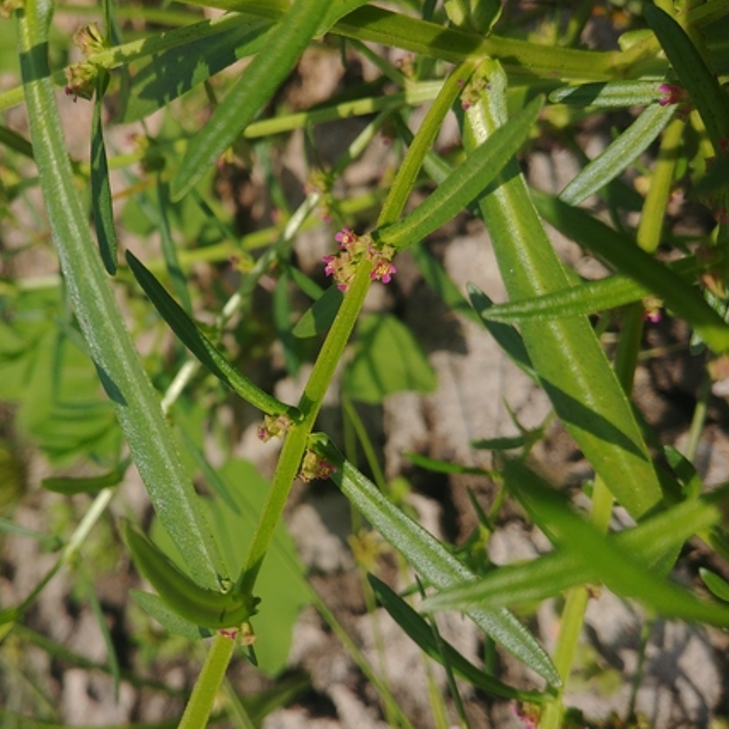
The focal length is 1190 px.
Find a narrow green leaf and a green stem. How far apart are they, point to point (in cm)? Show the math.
Narrow green leaf: pixel (559, 338), depth ~ 12.8 cm
Green stem: pixel (308, 424), depth ~ 12.4 cm
Difference across the image ~ 2.9 cm
Depth difference = 12.8 - 12.4 = 0.4 cm
Distance = sqrt(difference across the image**2 + depth difference**2) = sqrt(2.9**2 + 0.4**2) = 2.9 cm
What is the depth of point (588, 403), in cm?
12.7
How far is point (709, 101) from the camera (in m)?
0.13
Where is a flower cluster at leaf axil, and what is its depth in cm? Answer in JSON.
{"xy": [355, 256], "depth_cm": 12.7}
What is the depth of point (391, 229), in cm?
12.7
